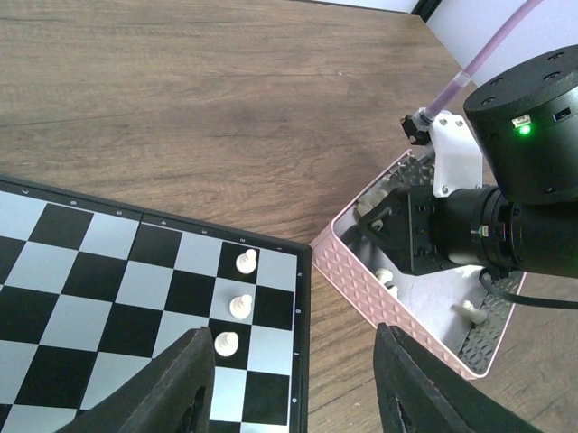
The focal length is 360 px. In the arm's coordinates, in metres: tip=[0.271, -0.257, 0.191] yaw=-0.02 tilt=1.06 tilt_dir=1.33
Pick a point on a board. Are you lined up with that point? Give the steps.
Board: at (107, 280)
Spot straight below the gripper: (198, 409)
Error right in the image ≈ -0.075 m
Error up in the image ≈ 0.075 m
Image right, in the arm's axes = (cos(yaw), sin(yaw)) = (cos(-0.02), sin(-0.02)) = (1.000, -0.020)
Image up, in the arm's axes = (-sin(yaw), cos(yaw)) = (0.020, 1.000)
Move = error right × image right + error up × image up = -0.075 × (1.000, -0.020) + 0.075 × (0.020, 1.000) = (-0.073, 0.076) m
Target = tip + move = (0.271, -0.257) + (-0.073, 0.076) = (0.198, -0.181) m
Length of the move = √((-0.073)² + 0.076²) = 0.105 m
Lined up (within 0.02 m)? 0.105 ≥ 0.02, so no
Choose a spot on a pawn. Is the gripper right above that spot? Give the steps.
Pawn: at (228, 340)
Spot straight below the gripper: (198, 409)
Error right in the image ≈ 0.010 m
Error up in the image ≈ 0.039 m
Image right, in the arm's axes = (cos(yaw), sin(yaw)) = (cos(-0.02), sin(-0.02)) = (1.000, -0.020)
Image up, in the arm's axes = (-sin(yaw), cos(yaw)) = (0.020, 1.000)
Move = error right × image right + error up × image up = 0.010 × (1.000, -0.020) + 0.039 × (0.020, 1.000) = (0.011, 0.039) m
Target = tip + move = (0.271, -0.257) + (0.011, 0.039) = (0.282, -0.218) m
Length of the move = √(0.011² + 0.039²) = 0.041 m
Lined up (within 0.02 m)? 0.041 ≥ 0.02, so no
